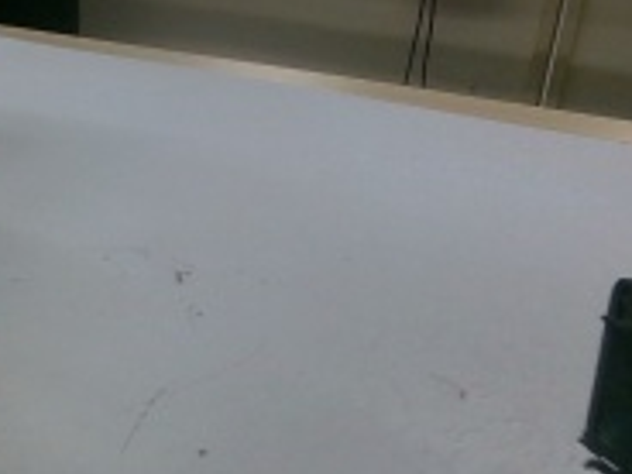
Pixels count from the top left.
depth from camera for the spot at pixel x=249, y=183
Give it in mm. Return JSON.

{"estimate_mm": 343}

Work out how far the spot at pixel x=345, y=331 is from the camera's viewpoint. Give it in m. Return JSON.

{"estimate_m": 0.244}

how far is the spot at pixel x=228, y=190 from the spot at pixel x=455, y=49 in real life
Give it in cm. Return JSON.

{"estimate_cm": 127.2}

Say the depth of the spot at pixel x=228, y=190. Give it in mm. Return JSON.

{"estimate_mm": 334}

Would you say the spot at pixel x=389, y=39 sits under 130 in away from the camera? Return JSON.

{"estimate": true}

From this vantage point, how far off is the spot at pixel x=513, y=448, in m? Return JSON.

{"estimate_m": 0.204}

